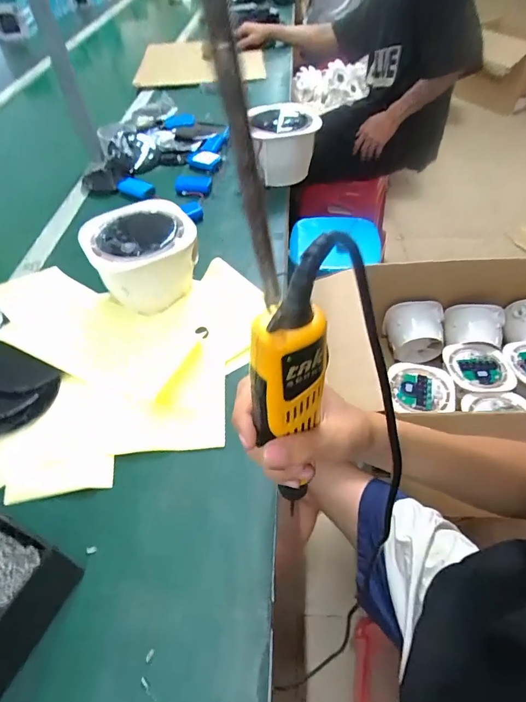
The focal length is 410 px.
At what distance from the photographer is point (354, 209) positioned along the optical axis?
1.629m

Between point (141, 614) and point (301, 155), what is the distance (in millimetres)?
726

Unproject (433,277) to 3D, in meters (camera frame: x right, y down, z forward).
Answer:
(0.402, -0.174, 0.957)

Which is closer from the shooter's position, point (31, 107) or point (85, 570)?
point (85, 570)

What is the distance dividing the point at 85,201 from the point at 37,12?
0.312m

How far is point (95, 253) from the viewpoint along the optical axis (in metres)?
0.505

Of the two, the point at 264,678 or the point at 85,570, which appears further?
the point at 85,570

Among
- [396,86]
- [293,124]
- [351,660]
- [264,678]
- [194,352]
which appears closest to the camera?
[264,678]

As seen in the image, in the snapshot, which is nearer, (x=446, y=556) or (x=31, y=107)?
(x=446, y=556)

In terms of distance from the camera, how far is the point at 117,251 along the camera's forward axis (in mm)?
494

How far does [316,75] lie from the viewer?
6.611 ft

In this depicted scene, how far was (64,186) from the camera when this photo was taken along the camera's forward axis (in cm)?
102.1

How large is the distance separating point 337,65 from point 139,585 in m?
2.247

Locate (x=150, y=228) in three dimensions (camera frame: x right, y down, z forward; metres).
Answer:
(-0.152, -0.165, 0.545)

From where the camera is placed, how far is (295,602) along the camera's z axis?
86.2 centimetres

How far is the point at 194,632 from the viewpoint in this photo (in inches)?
13.28

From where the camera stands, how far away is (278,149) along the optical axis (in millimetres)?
721

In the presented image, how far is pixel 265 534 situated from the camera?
38.9 cm

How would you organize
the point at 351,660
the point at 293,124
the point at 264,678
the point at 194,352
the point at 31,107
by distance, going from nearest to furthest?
the point at 264,678 < the point at 194,352 < the point at 293,124 < the point at 351,660 < the point at 31,107

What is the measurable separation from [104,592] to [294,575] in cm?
64.0

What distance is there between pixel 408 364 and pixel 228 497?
63.2 cm

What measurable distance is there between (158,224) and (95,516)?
0.367 meters

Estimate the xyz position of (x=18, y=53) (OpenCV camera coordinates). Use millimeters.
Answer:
(-914, -1108, 1513)
